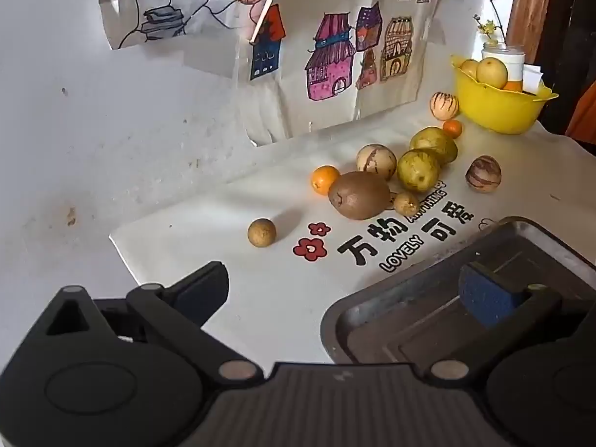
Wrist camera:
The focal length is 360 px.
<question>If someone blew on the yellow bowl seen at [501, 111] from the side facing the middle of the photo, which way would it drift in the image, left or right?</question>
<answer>right</answer>
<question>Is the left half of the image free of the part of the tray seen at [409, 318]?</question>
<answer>yes</answer>
